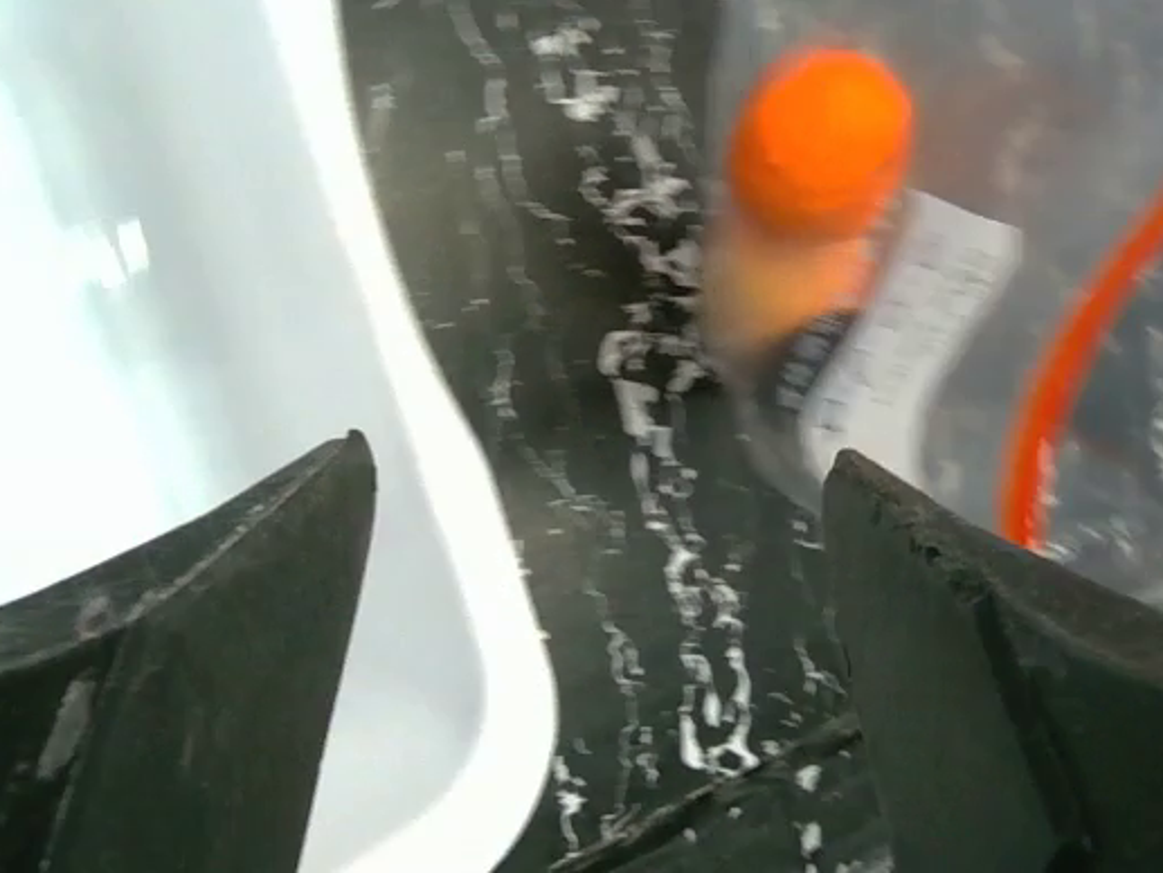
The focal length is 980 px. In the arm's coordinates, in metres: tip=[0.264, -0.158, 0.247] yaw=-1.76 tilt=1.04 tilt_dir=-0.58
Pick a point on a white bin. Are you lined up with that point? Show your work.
White bin: pixel (37, 293)
Spot straight below the gripper: (249, 419)
Offset right in the image ≈ -0.067 m
Offset up in the image ≈ 0.041 m
Image right, in the arm's axes = (cos(yaw), sin(yaw)) = (cos(-1.76), sin(-1.76)) = (-0.188, -0.982)
Image up, in the arm's axes = (-sin(yaw), cos(yaw)) = (0.982, -0.188)
Move = offset right · image right + offset up · image up = -0.067 · (-0.188, -0.982) + 0.041 · (0.982, -0.188) = (0.053, 0.058) m
Target = tip + move = (0.264, -0.158) + (0.053, 0.058) = (0.317, -0.100) m
Distance to move = √(0.053² + 0.058²) = 0.079 m
Lined up (within 0.02 m)? 0.079 ≥ 0.02, so no
